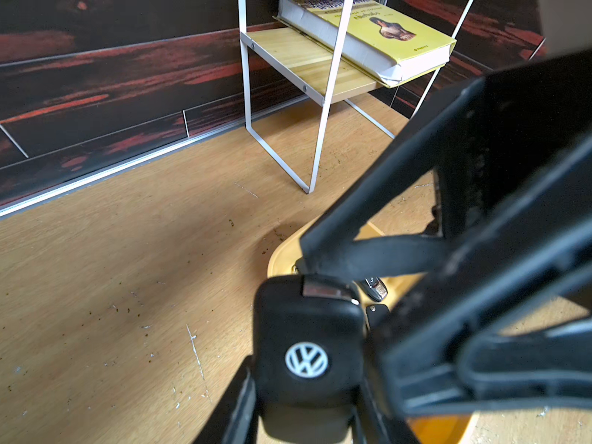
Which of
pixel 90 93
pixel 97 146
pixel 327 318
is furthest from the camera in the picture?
pixel 97 146

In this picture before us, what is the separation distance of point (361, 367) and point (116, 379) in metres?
0.30

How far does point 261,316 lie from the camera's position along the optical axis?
2.82 inches

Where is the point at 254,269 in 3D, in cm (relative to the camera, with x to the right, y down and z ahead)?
(-5.7, 6.2, 34.6)

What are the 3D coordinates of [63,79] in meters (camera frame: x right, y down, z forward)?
(-0.290, -0.166, 0.316)

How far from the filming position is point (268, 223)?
0.39 m

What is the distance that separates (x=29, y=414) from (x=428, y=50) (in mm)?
605

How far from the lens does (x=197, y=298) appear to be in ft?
1.03

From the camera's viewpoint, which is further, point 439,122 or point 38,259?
point 38,259

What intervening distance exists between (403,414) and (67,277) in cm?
39.9

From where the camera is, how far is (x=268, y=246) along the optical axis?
370 millimetres

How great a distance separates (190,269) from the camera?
13.12 inches

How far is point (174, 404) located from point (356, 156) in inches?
18.83

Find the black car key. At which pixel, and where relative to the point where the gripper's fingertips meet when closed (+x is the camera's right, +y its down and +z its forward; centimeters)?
(307,357), offset (0.2, -1.5, -2.4)

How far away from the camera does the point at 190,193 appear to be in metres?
0.41

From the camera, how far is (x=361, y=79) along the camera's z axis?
1.146 ft

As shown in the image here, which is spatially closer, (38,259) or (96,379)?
(96,379)

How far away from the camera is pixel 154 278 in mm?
321
